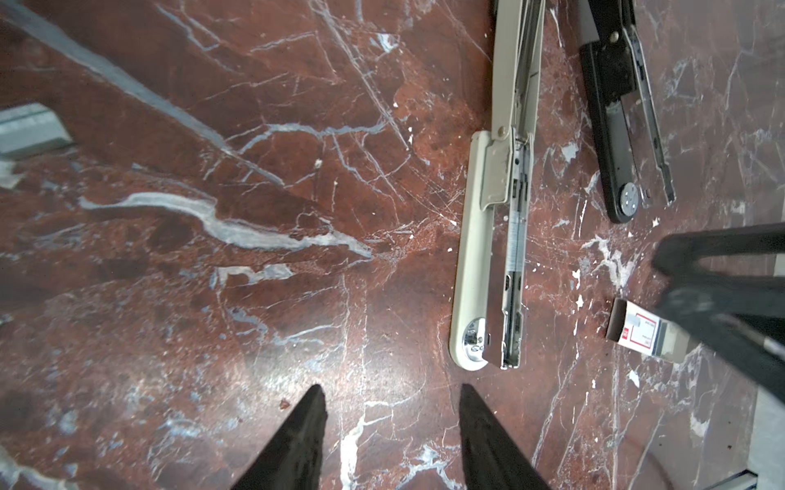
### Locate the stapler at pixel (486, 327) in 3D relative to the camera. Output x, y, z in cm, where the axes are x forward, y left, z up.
[17.8, -6.2, -5.1]

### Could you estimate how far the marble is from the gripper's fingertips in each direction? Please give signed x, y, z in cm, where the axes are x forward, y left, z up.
[3.9, 7.7, 5.0]

